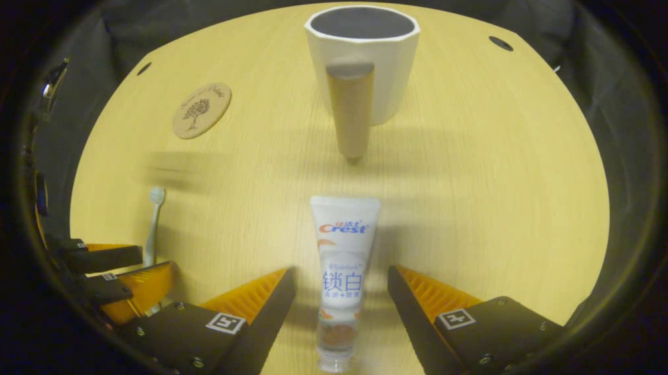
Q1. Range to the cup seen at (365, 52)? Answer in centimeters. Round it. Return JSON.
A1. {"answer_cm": 10}

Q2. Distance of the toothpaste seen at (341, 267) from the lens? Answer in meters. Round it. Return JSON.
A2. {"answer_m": 0.13}

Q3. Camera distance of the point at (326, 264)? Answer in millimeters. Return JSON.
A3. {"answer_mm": 134}

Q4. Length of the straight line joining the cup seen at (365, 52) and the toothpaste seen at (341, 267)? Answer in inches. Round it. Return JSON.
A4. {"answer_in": 6}

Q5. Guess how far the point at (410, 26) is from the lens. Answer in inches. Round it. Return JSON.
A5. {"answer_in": 4}

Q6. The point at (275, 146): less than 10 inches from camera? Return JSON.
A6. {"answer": true}

